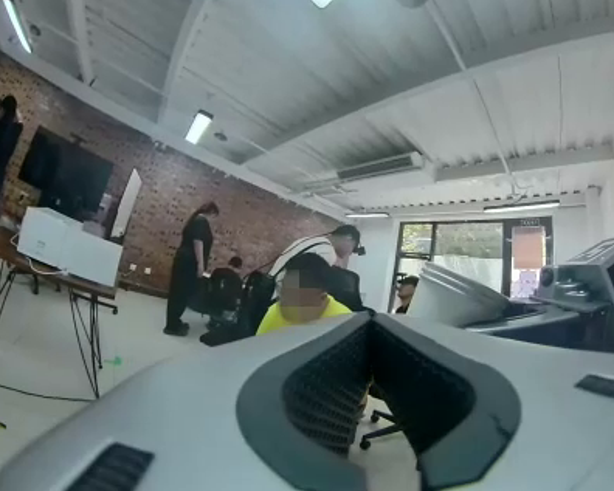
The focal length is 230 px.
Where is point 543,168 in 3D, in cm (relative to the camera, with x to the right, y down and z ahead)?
(279.9, -81.1, 176.9)

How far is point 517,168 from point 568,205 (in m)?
1.860

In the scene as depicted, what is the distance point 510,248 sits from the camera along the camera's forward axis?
343.1 centimetres

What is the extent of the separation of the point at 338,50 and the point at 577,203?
4510 millimetres

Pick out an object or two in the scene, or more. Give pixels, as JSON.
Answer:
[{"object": "cups", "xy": [472, 296]}]

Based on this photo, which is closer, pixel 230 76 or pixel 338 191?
pixel 230 76

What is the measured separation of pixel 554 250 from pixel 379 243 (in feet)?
12.931

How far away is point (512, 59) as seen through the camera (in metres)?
0.814

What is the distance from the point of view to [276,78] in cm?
208.9

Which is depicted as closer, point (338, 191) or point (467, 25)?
point (467, 25)

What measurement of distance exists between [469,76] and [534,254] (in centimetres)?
386.2

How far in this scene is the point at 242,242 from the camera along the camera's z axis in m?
4.770

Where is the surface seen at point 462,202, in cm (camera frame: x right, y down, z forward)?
(313.5, -78.9, 399.4)

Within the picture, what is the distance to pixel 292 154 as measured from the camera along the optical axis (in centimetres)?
379.9

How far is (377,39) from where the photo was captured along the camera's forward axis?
1286mm

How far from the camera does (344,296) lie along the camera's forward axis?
1.272 meters

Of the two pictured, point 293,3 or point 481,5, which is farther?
point 293,3

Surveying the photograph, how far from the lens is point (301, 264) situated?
0.952m
